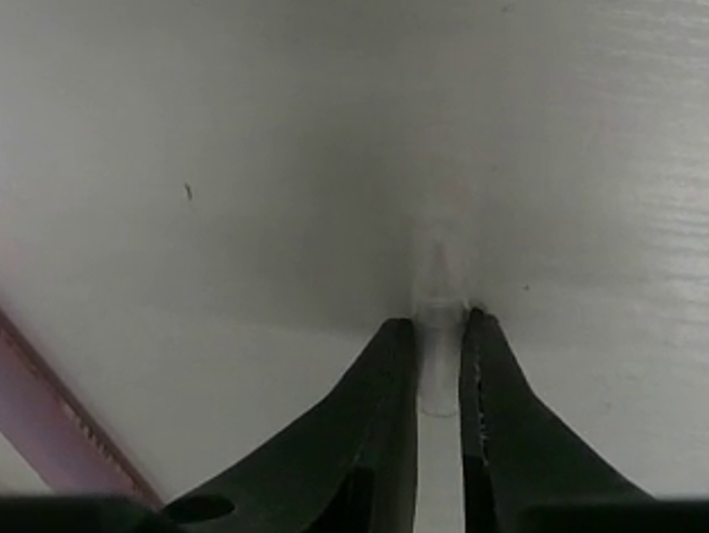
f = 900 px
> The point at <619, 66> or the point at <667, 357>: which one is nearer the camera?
the point at <619, 66>
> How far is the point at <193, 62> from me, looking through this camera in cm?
13.5 centimeters
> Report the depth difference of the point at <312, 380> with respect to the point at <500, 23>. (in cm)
3.8 centimeters
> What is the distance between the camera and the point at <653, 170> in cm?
12.9 centimeters
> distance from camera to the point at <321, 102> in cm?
13.4 centimeters
